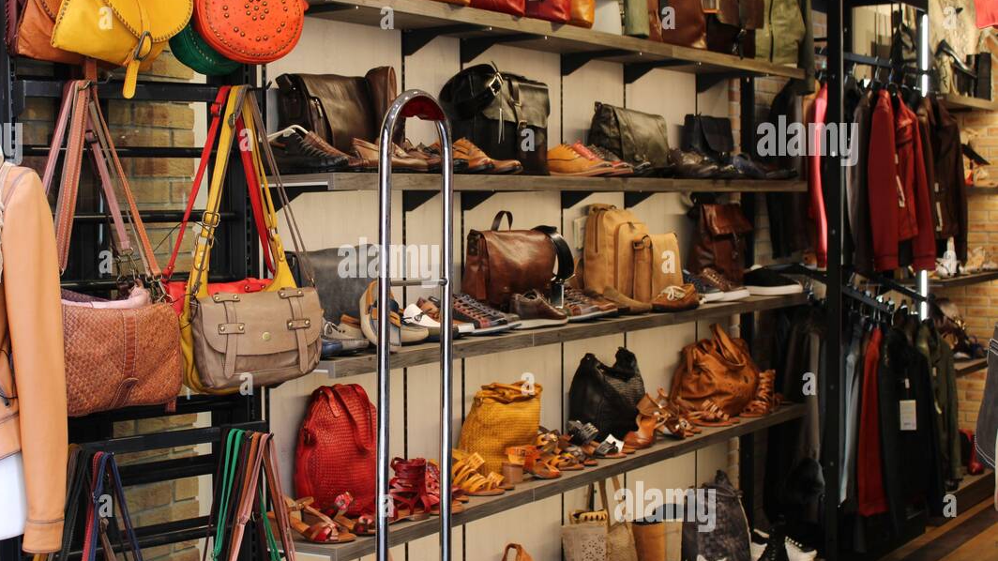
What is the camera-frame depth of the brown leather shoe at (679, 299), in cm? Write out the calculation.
Edges: (651, 301), (700, 295)
Physical size across the line of sight ≈ 19.0 cm
Size in the image = √((700 − 651)² + (301 − 295)²) = 49 px
Focal length ≈ 1310 px
Depth = focal length × physical size / size in the image = 1310 × 19.0 / 49 = 508.0 cm
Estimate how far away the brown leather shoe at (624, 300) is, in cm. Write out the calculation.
Edges: (603, 292), (650, 311)
Physical size across the line of sight ≈ 19.0 cm
Size in the image = √((650 − 603)² + (311 − 292)²) = 51 px
Depth = focal length × physical size / size in the image = 1310 × 19.0 / 51 = 488.0 cm
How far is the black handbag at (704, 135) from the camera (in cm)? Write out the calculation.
Edges: (680, 138), (734, 138)
Physical size across the line of sight ≈ 23.6 cm
Size in the image = 734 − 680 = 54 px
Depth = focal length × physical size / size in the image = 1310 × 23.6 / 54 = 572.5 cm
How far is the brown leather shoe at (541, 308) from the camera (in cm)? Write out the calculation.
Edges: (510, 312), (562, 307)
Physical size across the line of sight ≈ 17.6 cm
Size in the image = √((562 − 510)² + (312 − 307)²) = 52 px
Depth = focal length × physical size / size in the image = 1310 × 17.6 / 52 = 443.4 cm
